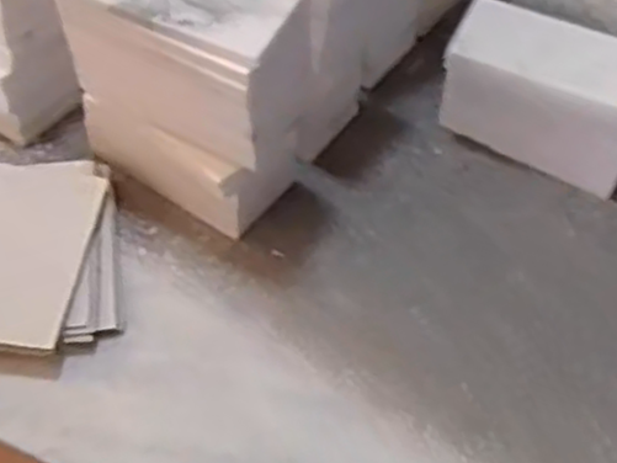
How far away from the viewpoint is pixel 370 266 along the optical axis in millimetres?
704

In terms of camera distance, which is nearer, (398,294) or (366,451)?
(366,451)

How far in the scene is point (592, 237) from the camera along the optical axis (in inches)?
28.52

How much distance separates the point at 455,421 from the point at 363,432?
61 millimetres

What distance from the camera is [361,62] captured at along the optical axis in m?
0.751

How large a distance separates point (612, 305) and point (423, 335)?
0.142m

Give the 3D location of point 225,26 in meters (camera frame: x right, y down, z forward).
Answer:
(-0.050, -0.124, 0.558)

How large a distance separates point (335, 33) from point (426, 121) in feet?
0.492

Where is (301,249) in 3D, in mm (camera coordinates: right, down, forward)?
(-6, 13, 706)

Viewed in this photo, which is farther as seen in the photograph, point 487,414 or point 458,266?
point 458,266

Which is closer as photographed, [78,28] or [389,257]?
[78,28]

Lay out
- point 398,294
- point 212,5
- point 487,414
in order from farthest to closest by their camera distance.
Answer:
1. point 398,294
2. point 487,414
3. point 212,5

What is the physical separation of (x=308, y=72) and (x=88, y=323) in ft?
0.742

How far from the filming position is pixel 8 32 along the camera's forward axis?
26.78 inches

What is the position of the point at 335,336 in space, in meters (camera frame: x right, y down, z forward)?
(0.019, 0.073, 0.657)

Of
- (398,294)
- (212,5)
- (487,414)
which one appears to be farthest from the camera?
(398,294)

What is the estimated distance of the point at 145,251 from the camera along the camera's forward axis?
2.272 feet

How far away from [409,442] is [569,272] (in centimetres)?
19.1

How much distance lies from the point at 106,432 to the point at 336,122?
331 millimetres

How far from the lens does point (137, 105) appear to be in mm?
646

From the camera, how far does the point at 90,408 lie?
23.52 inches

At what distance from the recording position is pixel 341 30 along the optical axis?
688mm

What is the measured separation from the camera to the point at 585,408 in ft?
2.071
